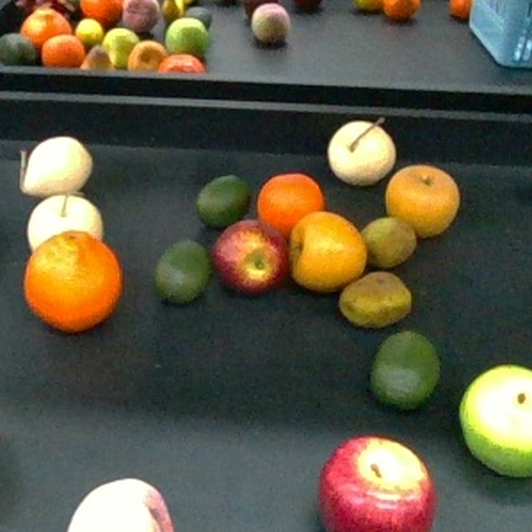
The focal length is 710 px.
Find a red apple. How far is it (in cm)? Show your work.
Location: (376, 486)
Edges: (319, 499), (435, 499)
Span in pixels = 435 - 319 = 116 px
Real span: about 8.1 cm
Depth = focal length * real span / span in pixels = 710 * 8.1 / 116 = 49.6 cm
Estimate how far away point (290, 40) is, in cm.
159.2
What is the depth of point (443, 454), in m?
0.59
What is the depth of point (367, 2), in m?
1.77
